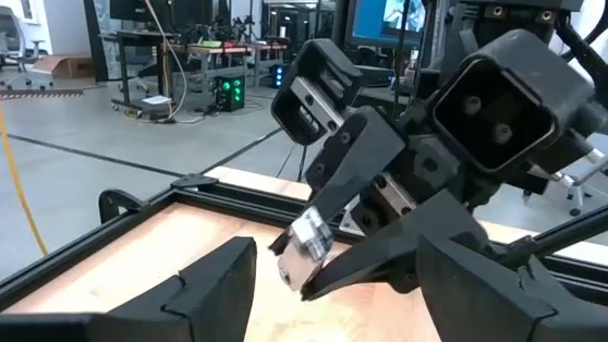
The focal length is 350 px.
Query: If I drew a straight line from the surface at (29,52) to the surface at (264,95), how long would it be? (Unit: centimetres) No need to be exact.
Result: Approximately 348 centimetres
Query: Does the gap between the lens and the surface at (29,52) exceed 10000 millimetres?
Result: No
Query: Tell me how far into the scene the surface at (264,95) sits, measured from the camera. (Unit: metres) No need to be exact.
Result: Approximately 5.77 metres
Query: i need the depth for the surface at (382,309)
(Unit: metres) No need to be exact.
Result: Approximately 0.39 metres
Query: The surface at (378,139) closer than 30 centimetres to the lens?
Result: Yes
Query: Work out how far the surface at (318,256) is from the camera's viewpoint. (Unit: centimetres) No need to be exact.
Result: Approximately 13 centimetres
